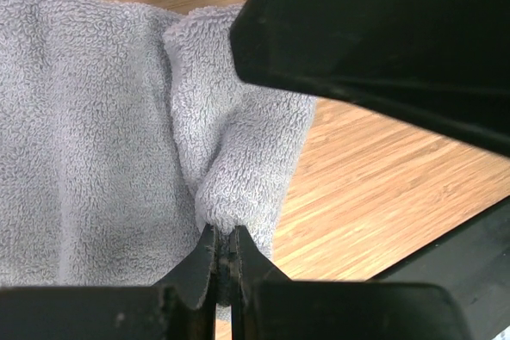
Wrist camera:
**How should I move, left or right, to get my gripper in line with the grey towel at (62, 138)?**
Left.

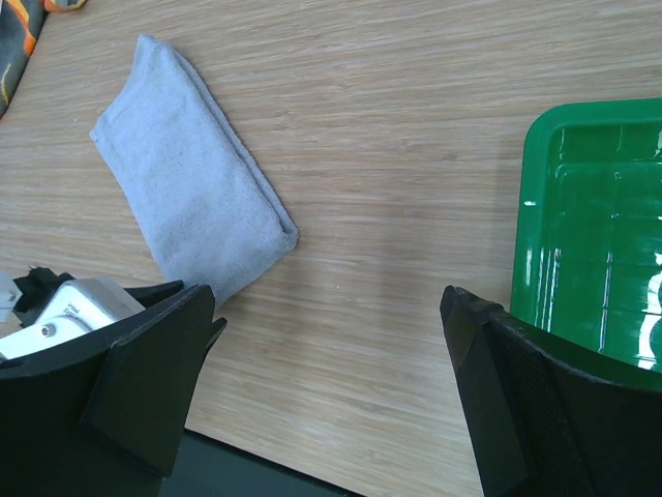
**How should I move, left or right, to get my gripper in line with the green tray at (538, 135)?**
Right.

